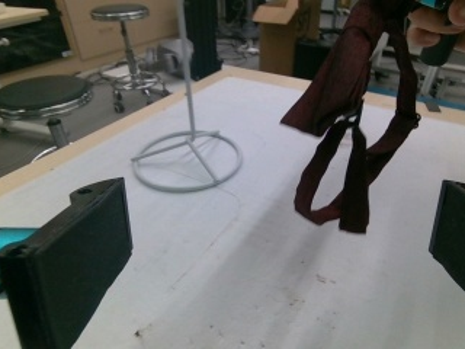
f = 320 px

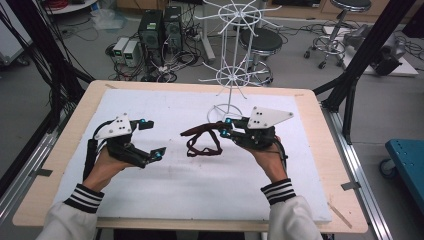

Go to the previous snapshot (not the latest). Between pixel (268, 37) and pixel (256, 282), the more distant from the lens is pixel (268, 37).
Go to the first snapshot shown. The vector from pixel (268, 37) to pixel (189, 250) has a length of 2.116m.
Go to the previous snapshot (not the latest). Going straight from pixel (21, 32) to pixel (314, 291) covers 2.757m.
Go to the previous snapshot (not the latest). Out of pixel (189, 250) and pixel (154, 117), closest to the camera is pixel (189, 250).
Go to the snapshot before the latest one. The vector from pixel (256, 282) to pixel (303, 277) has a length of 0.040m.
